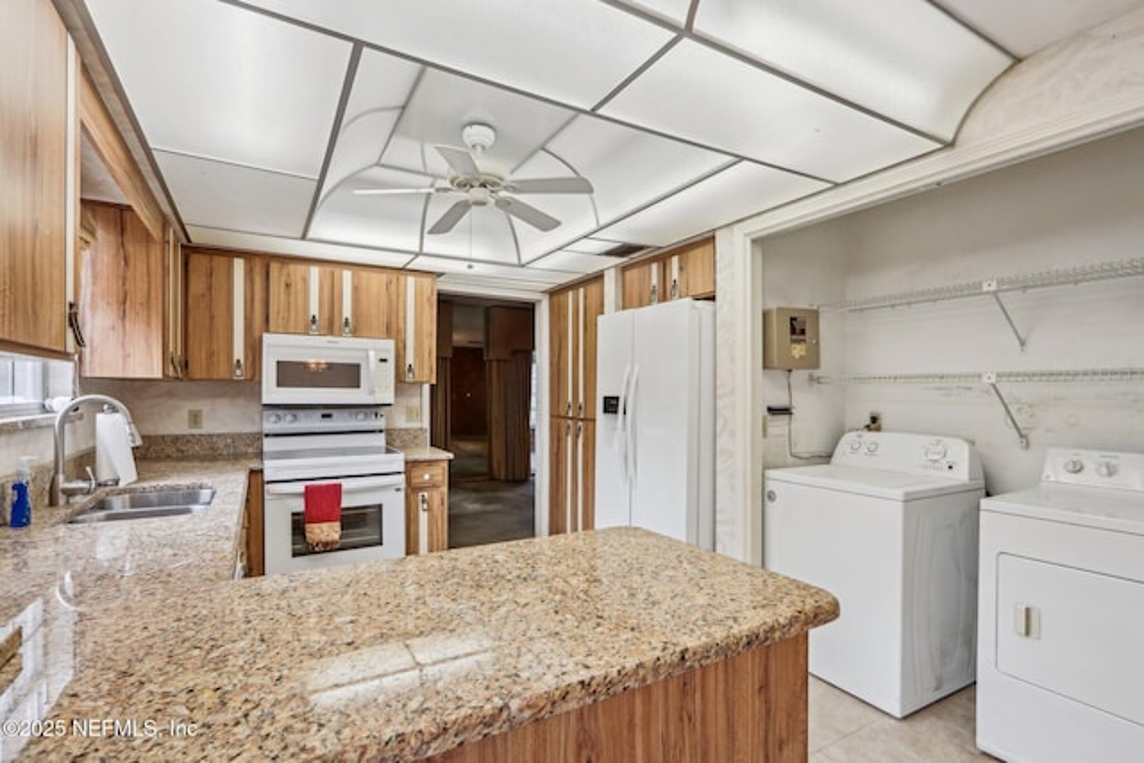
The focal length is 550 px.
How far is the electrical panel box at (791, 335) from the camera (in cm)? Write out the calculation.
Edge pixels: (791, 307), (791, 370)
Physical size: about 33.4 cm
Size in pixels = 370 - 307 = 63 px
Distance from the camera = focal length * physical size / size in pixels = 550 * 33.4 / 63 = 291.6 cm
